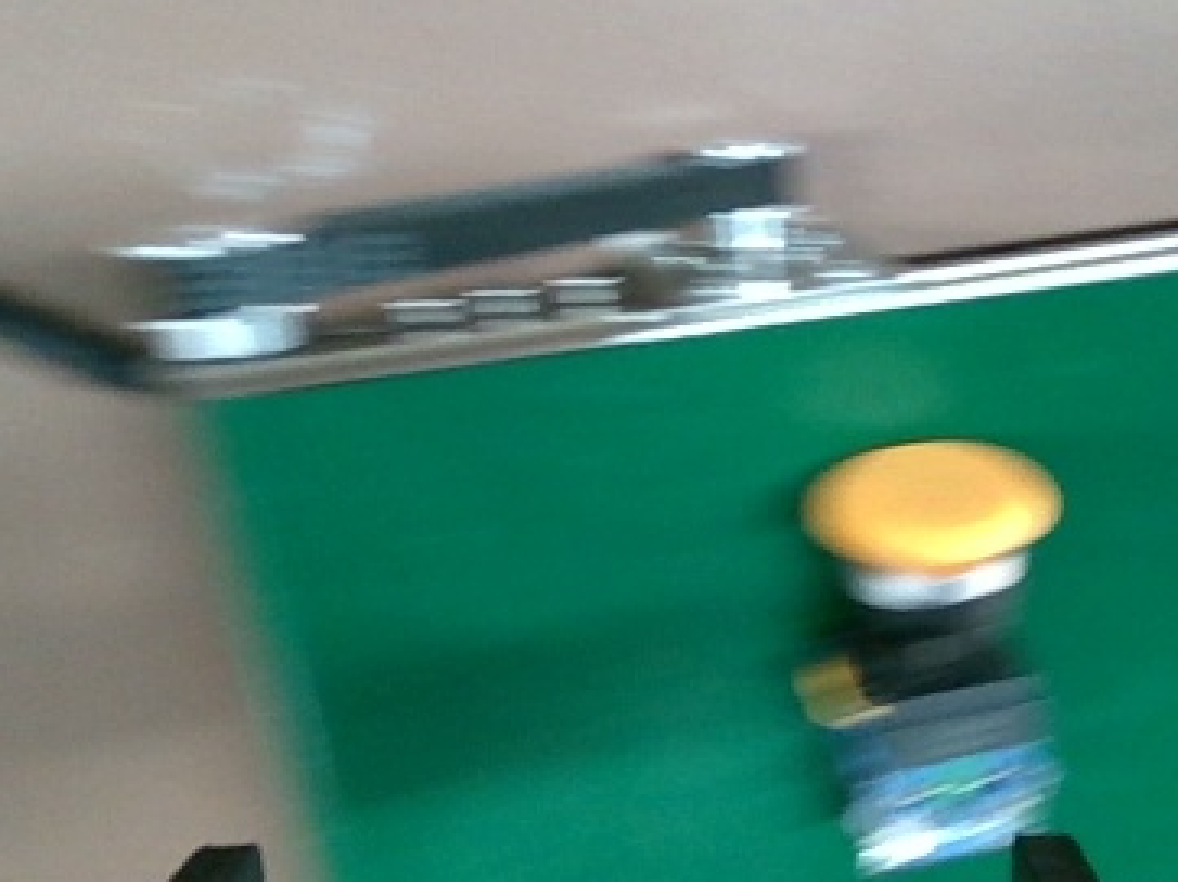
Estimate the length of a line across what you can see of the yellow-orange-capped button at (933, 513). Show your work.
Real span ≈ 2.6 cm
Edge pixels: (933, 444), (933, 574)
Span in pixels = 574 − 444 = 130 px
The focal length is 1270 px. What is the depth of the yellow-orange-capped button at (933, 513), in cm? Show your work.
Distance from the camera = focal length × real span / span in pixels = 1270 × 2.6 / 130 = 25.4 cm
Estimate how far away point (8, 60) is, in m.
0.258
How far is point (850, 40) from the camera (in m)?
0.291
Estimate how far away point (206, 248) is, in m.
0.216
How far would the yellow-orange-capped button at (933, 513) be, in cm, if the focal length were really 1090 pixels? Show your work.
Distance from the camera = focal length × real span / span in pixels = 1090 × 2.6 / 130 = 21.8 cm
